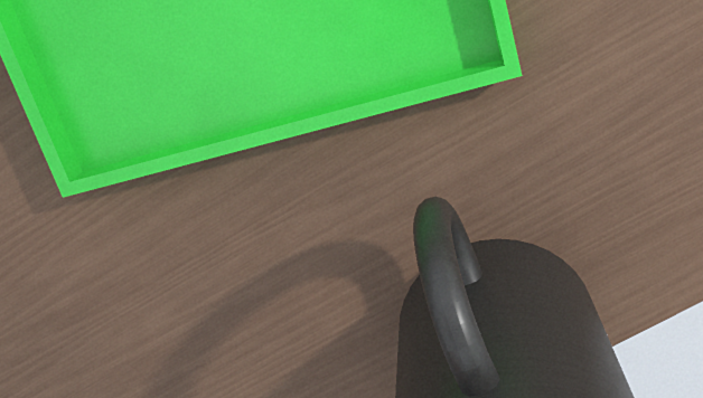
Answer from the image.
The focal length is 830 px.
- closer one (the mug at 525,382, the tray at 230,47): The mug
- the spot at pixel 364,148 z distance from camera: 27.4cm
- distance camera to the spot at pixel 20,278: 30.0cm
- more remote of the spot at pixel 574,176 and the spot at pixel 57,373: The spot at pixel 57,373
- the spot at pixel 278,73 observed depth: 26.5cm
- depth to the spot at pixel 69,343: 30.8cm
